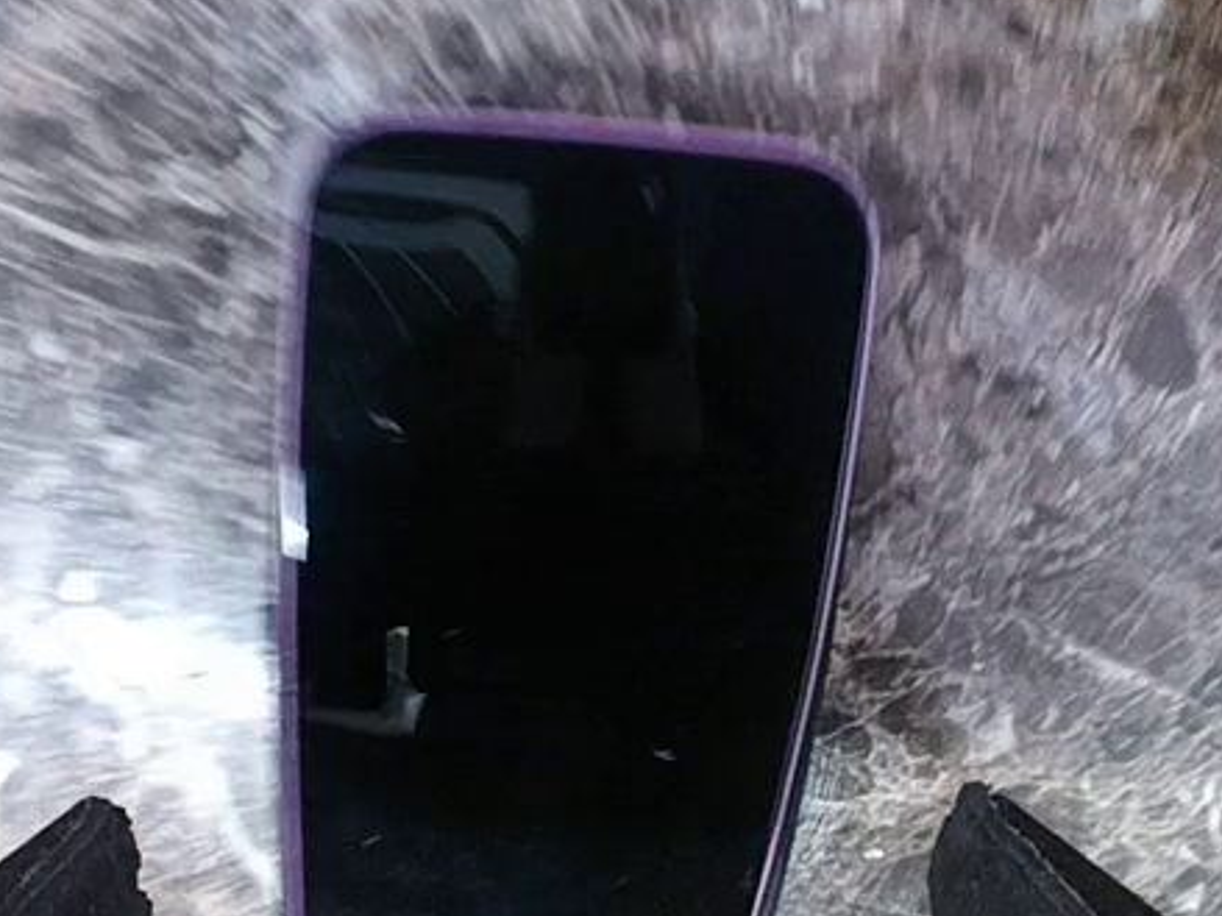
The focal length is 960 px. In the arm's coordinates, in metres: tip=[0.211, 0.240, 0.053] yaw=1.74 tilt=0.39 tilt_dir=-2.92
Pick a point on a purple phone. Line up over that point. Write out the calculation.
Purple phone: pixel (580, 360)
Spot straight below the gripper: (547, 757)
Error right in the image ≈ 0.004 m
Error up in the image ≈ 0.053 m
Image right, in the arm's axes = (cos(yaw), sin(yaw)) = (cos(1.74), sin(1.74)) = (-0.168, 0.986)
Image up, in the arm's axes = (-sin(yaw), cos(yaw)) = (-0.986, -0.168)
Move = error right × image right + error up × image up = 0.004 × (-0.168, 0.986) + 0.053 × (-0.986, -0.168) = (-0.053, -0.005) m
Goal = tip + move = (0.211, 0.240) + (-0.053, -0.005) = (0.158, 0.235) m
Length of the move = √((-0.053)² + (-0.005)²) = 0.053 m
Lined up before moving (within 0.02 m)? 0.053 ≥ 0.02, so no
